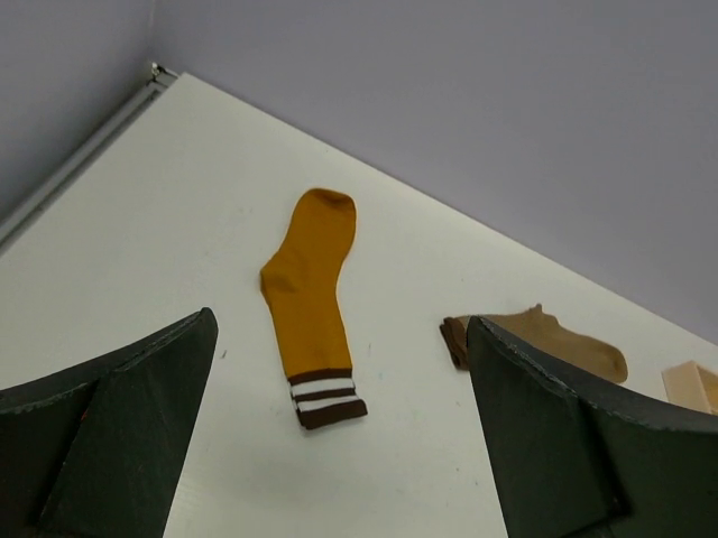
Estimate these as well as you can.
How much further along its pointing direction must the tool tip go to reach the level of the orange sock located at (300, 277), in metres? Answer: around 0.242 m
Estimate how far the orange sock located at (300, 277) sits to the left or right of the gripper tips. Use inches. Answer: left by 2.5 in
